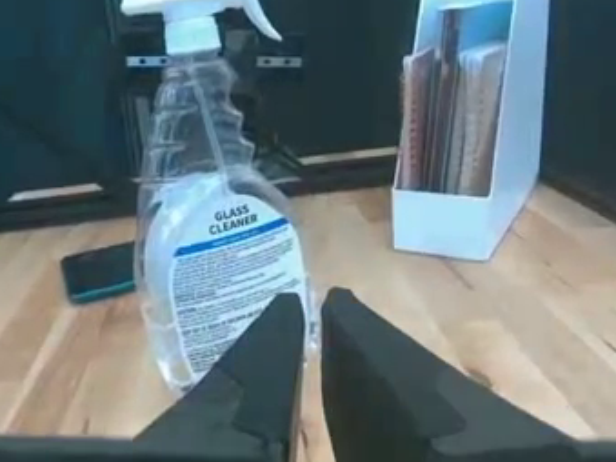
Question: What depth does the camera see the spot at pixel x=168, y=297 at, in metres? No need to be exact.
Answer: 0.33 m

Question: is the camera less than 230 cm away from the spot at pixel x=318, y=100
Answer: yes

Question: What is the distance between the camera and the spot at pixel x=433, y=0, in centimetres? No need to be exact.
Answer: 57 cm

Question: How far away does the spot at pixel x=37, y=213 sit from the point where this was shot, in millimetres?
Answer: 744 mm

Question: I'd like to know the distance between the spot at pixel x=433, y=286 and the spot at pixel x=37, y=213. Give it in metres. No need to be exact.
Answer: 0.52 m

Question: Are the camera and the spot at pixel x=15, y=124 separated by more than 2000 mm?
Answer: no

